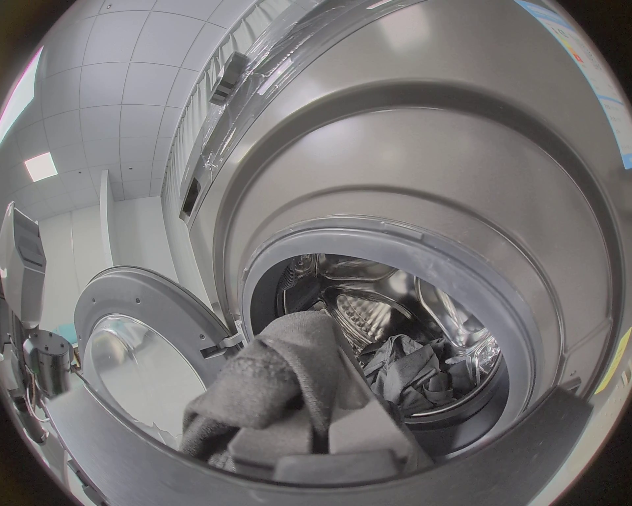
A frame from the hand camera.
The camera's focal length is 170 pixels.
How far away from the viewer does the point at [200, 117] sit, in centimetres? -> About 127.6 centimetres.
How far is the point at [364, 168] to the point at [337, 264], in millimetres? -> About 399 millimetres.
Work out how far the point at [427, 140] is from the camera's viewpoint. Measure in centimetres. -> About 6.1 centimetres.
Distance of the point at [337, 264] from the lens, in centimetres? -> About 47.4 centimetres.
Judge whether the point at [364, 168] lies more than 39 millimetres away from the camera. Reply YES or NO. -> YES.
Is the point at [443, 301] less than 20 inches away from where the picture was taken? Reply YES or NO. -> YES.
